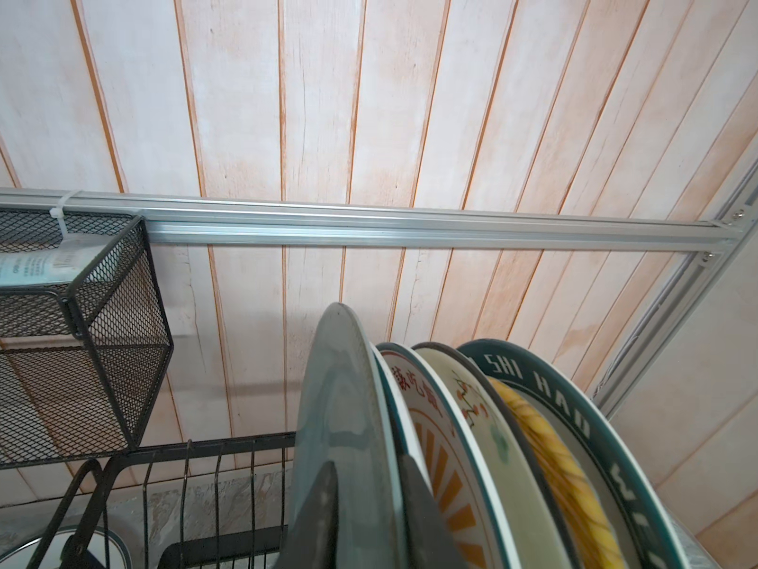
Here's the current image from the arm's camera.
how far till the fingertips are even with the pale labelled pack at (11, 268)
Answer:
124 millimetres.
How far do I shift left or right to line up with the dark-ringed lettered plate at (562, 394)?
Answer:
Right: 91 millimetres.
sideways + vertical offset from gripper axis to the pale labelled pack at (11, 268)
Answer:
Left: 218 millimetres; up: 13 millimetres.
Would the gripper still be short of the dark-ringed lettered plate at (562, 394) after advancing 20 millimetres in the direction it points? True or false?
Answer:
True.
